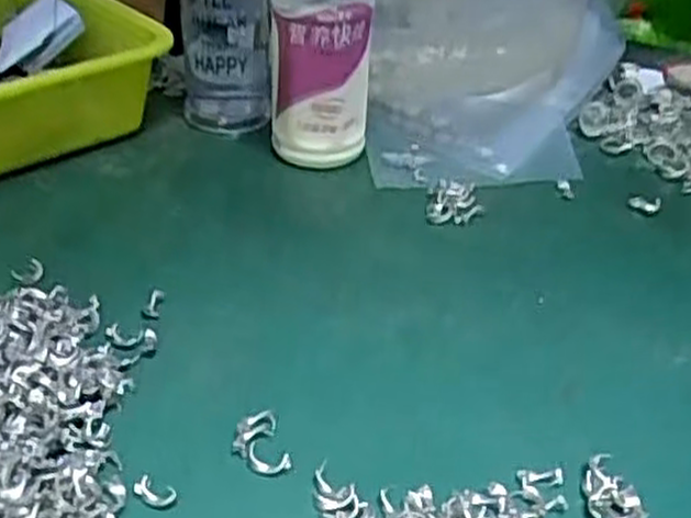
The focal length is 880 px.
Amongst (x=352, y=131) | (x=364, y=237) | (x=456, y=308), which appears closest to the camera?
(x=456, y=308)

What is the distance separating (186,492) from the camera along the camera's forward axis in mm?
375

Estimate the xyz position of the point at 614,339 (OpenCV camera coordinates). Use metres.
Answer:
(0.150, 0.045, 0.488)

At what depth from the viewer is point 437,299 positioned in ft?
1.66

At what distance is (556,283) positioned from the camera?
53.1 cm

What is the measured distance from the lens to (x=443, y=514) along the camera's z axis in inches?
14.30

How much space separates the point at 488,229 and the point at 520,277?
0.06 metres

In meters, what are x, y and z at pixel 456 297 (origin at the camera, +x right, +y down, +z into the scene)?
(0.064, 0.023, 0.508)

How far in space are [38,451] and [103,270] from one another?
0.16 m

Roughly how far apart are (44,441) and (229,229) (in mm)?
217

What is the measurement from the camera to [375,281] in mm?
521

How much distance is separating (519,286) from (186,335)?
0.20m

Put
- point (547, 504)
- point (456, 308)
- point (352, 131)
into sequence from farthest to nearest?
point (352, 131)
point (456, 308)
point (547, 504)

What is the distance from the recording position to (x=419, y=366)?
1.522ft

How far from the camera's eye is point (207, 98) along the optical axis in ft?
2.23

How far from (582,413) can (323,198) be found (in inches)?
9.98

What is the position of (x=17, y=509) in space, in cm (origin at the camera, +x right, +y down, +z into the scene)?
(-13.1, 10.0, 34.5)

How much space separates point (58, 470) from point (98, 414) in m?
0.04

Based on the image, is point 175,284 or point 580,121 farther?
point 580,121

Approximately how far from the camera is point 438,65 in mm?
758

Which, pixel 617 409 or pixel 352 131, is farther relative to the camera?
pixel 352 131

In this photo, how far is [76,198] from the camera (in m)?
0.58

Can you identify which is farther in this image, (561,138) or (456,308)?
(561,138)
